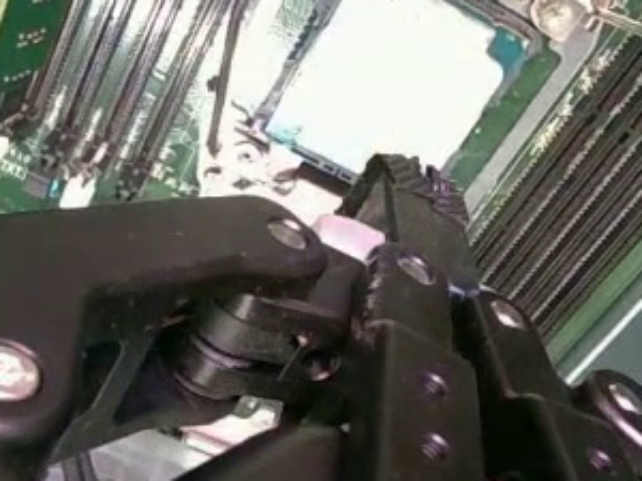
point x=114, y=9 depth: 20.6 centimetres
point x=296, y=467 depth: 8.0 centimetres
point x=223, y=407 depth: 10.9 centimetres
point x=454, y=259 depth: 13.9 centimetres
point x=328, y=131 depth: 21.4 centimetres
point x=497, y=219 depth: 23.0 centimetres
